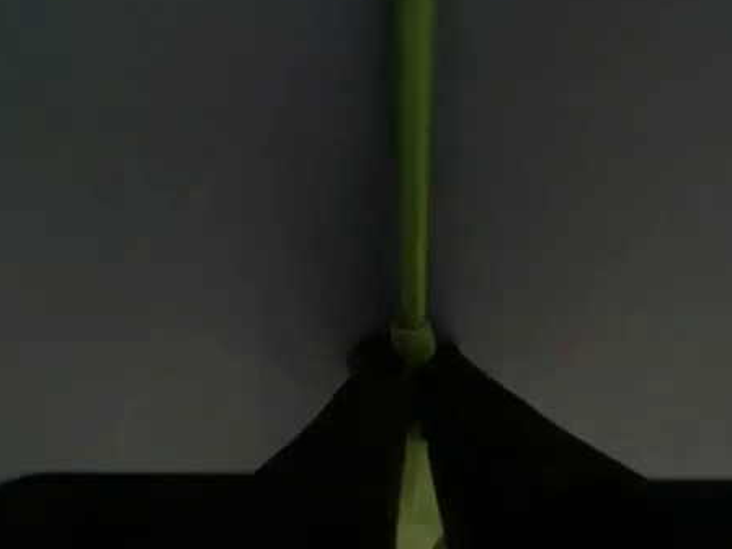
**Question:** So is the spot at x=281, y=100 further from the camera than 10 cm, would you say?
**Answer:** No.

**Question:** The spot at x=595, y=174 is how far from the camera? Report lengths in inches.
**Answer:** 3.1 in.

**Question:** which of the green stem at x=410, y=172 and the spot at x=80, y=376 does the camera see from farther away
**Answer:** The spot at x=80, y=376.

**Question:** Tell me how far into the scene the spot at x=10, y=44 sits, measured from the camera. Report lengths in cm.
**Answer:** 6.4 cm.

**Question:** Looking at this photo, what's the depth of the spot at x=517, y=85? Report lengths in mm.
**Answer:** 70 mm.

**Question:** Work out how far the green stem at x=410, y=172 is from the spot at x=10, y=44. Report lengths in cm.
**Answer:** 5.3 cm.

